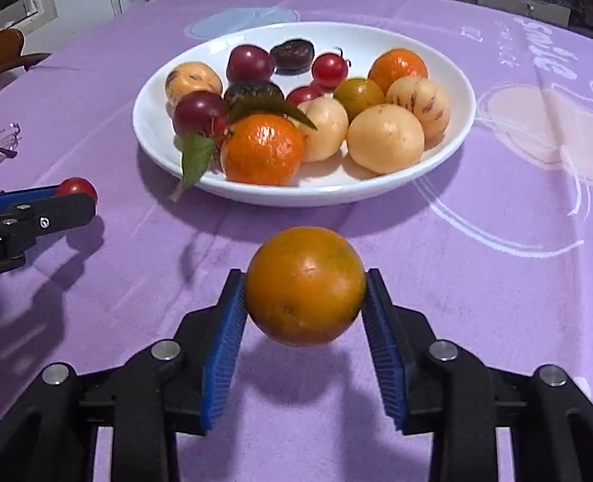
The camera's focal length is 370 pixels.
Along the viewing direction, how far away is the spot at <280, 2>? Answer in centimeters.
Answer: 52.3 centimeters
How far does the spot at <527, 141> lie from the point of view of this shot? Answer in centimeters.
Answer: 25.6 centimeters
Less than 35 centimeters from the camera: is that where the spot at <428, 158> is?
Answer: yes
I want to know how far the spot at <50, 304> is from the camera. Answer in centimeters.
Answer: 18.6 centimeters
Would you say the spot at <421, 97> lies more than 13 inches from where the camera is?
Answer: no
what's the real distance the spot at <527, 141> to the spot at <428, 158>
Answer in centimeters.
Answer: 13.1 centimeters
